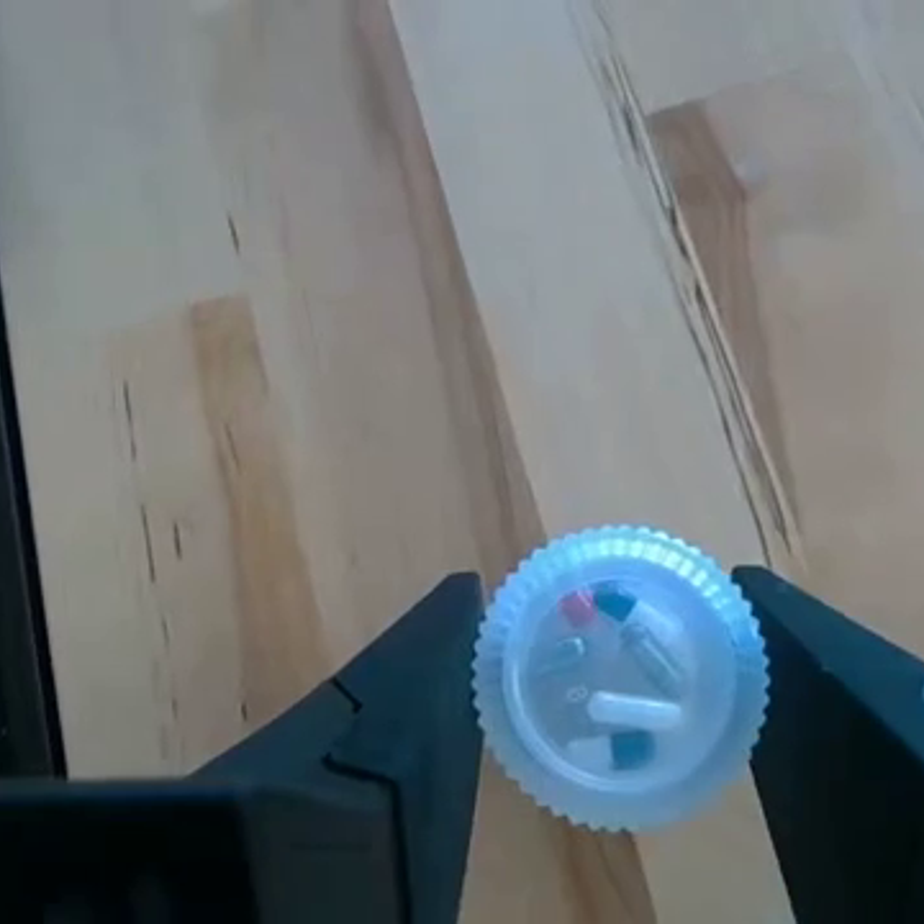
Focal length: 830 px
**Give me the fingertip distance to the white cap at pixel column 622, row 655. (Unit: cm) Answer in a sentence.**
The distance from the fingertips to the white cap at pixel column 622, row 655 is 2.0 centimeters.

